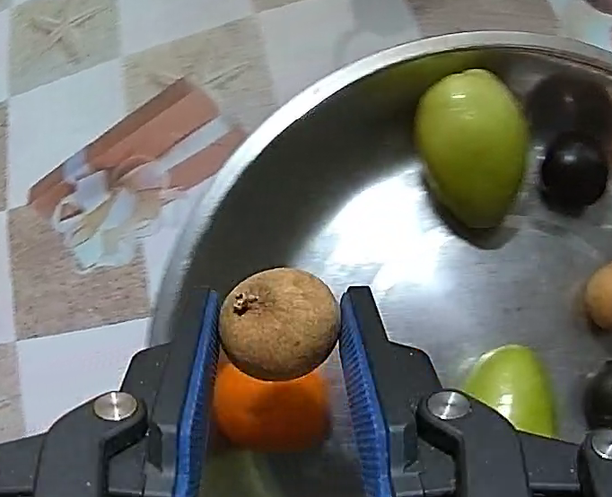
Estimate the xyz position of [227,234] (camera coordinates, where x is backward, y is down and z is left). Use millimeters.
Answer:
(-185, -5, 26)

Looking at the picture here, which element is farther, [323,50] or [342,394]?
[323,50]

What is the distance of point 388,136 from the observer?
0.200m

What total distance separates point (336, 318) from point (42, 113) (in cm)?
19.3

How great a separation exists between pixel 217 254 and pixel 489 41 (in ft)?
0.402

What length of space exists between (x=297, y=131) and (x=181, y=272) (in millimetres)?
62

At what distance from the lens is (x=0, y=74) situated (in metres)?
0.246

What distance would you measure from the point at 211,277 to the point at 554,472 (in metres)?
0.131

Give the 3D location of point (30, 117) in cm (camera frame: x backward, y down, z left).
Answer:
(-23.7, -6.0, 13.3)

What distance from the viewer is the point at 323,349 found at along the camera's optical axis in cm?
11.7

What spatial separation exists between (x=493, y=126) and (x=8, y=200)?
209mm

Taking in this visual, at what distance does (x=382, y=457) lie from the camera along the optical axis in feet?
0.258

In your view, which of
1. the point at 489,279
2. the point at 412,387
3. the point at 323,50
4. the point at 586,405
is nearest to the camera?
the point at 412,387

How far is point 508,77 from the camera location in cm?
18.7

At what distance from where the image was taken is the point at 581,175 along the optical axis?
0.585ft

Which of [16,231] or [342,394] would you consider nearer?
[342,394]

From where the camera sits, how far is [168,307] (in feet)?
0.570

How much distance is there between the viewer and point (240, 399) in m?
0.165

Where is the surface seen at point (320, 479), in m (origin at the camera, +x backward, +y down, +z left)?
(-0.184, 0.083, -0.006)

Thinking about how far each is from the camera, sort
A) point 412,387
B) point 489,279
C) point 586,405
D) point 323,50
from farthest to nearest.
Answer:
point 323,50 > point 489,279 > point 586,405 > point 412,387

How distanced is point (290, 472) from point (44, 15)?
25.1 cm

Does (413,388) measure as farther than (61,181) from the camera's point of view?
No

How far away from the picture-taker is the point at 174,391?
8.8 centimetres
